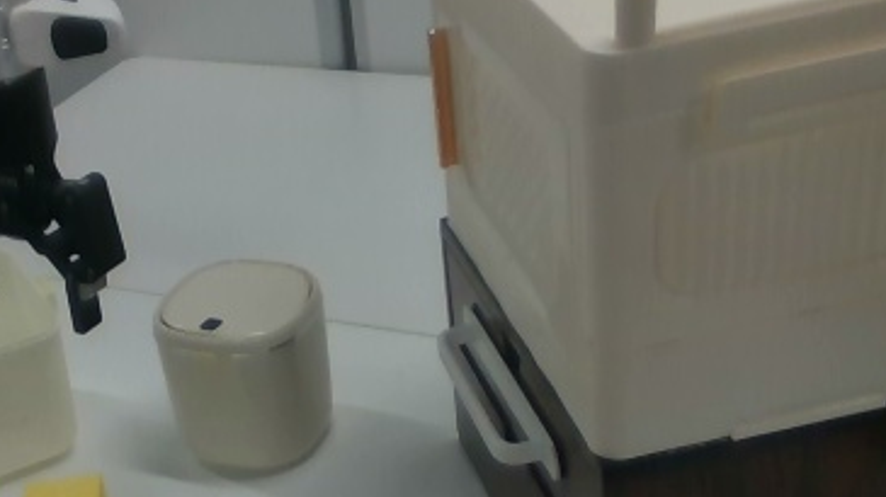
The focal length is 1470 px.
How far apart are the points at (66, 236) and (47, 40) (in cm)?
12.4
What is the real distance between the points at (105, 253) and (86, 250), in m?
0.018
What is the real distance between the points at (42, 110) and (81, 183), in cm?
4.9
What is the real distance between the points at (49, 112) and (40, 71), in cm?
2.5
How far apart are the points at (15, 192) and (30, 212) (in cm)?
1.4
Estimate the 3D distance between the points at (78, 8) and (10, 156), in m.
0.094
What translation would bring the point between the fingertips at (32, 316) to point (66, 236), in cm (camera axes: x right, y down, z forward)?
3.0, -4.6, -5.2
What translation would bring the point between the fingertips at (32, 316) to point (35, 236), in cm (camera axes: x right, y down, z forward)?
1.3, -4.5, -6.4
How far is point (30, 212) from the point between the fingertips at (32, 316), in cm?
8.8
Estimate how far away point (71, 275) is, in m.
0.899
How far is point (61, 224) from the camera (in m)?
0.917
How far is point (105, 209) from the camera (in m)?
0.886
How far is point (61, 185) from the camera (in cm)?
87.7
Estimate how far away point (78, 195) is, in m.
0.865
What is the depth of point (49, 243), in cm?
89.4
